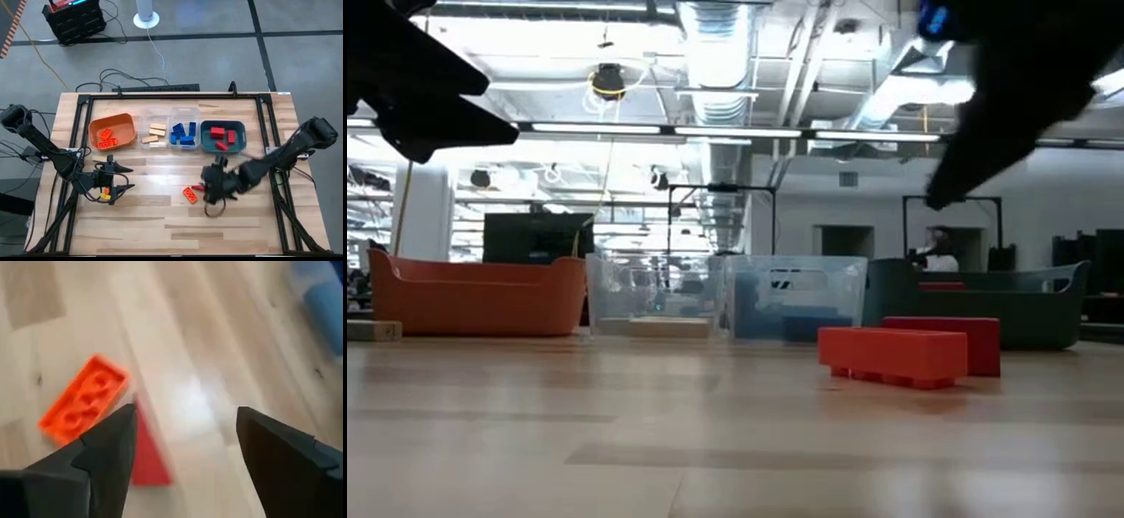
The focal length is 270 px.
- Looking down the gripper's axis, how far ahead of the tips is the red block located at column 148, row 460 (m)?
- Roughly 0.044 metres.
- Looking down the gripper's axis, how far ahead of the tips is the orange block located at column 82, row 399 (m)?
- Roughly 0.076 metres.
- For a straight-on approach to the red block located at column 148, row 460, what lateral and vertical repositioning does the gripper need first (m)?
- Needs 0.021 metres to the left and 0.058 metres down to point at the red block located at column 148, row 460.
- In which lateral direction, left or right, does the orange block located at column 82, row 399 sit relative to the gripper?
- Left, no doubt.
